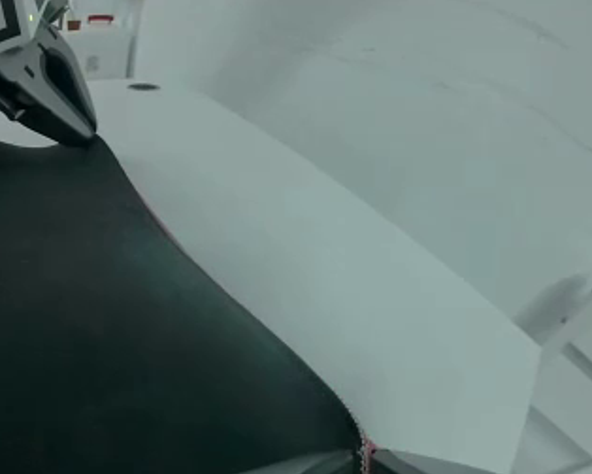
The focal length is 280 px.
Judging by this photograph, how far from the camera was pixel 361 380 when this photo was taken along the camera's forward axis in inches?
5.77

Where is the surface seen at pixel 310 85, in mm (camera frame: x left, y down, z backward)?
(-17, -300, -566)

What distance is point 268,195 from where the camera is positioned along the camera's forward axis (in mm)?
301

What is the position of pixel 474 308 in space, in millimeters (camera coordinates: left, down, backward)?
(-168, 63, -228)

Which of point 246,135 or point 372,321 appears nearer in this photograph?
point 372,321

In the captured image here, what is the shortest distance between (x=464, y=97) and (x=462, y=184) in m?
0.133

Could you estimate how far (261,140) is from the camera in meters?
0.433

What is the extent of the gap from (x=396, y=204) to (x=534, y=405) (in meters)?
0.425

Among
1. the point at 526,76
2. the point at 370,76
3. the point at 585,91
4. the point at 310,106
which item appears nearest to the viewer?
the point at 585,91

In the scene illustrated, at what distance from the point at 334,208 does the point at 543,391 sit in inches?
16.84

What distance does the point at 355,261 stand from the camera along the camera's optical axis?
0.243 m

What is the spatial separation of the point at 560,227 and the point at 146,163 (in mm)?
528

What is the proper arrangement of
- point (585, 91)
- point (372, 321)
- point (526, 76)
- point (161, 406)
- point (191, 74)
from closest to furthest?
point (161, 406) → point (372, 321) → point (585, 91) → point (526, 76) → point (191, 74)

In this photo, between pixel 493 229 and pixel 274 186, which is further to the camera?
pixel 493 229

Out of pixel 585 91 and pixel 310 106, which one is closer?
pixel 585 91

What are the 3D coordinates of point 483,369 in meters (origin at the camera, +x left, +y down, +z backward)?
(-0.141, 0.097, -0.168)

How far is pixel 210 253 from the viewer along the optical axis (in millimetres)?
209

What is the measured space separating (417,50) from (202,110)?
0.358 meters

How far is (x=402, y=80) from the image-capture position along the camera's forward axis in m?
0.437

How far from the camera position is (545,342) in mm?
282

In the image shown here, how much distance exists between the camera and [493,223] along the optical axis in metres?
0.376

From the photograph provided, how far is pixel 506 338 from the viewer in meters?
0.202

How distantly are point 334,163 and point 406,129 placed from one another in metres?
0.157
